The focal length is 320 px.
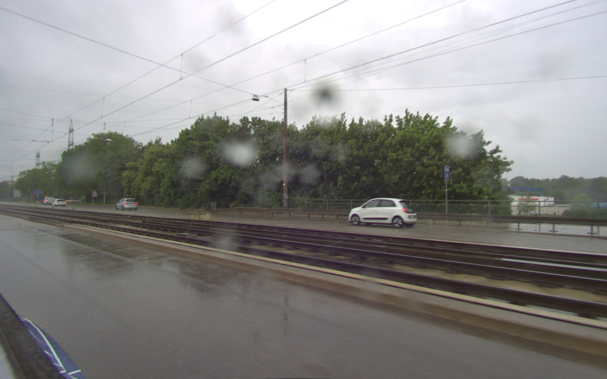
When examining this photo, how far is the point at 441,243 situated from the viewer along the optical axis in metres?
9.05

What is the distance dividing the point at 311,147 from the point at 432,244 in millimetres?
22697

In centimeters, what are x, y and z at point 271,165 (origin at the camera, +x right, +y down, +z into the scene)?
(-290, -230, 3294)

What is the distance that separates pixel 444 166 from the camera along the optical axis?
20371mm

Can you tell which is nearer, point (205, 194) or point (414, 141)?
point (414, 141)

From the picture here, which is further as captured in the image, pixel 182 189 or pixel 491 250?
pixel 182 189

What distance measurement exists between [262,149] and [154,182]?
27025 mm

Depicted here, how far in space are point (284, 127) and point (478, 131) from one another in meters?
16.8

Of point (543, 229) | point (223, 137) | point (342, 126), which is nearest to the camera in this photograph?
point (543, 229)

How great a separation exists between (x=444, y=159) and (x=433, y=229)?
42.6 feet

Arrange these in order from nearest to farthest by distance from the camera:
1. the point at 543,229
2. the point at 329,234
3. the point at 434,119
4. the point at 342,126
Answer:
the point at 329,234
the point at 543,229
the point at 434,119
the point at 342,126

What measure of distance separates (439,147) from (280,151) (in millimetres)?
16059

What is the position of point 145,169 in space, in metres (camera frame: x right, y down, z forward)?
(-26.56, -3.22, 54.54)

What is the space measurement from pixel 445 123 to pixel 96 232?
23545mm

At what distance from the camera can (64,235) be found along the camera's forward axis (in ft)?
38.0

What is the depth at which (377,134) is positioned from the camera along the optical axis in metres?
27.7

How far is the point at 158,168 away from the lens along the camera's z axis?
5220 cm

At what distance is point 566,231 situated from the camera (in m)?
13.5

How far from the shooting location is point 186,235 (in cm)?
1034

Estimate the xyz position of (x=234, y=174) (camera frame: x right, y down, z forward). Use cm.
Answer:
(-742, -156, 3659)

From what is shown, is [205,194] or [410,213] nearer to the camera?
[410,213]

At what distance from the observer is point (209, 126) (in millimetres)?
43791

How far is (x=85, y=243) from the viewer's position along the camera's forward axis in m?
9.39
